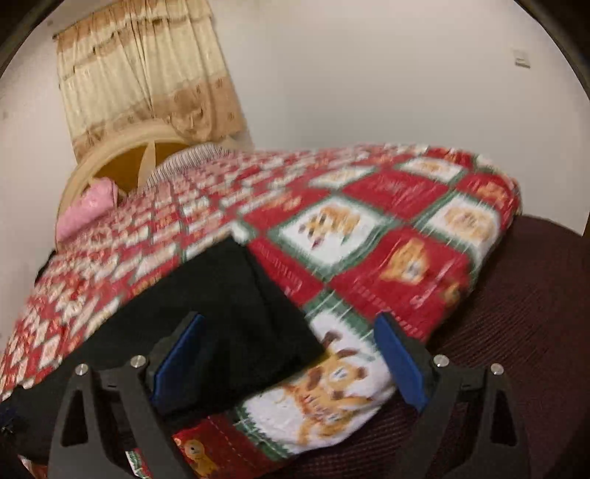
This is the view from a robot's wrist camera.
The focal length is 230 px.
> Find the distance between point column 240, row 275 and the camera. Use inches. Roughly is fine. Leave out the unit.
6
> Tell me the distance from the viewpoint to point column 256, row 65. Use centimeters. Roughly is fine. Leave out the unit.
148
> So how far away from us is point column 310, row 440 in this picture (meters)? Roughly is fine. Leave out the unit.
0.08
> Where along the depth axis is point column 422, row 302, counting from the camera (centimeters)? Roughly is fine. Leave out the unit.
11
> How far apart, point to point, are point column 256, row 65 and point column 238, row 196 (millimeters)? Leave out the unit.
1798
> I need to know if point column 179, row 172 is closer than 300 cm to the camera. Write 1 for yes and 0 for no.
1
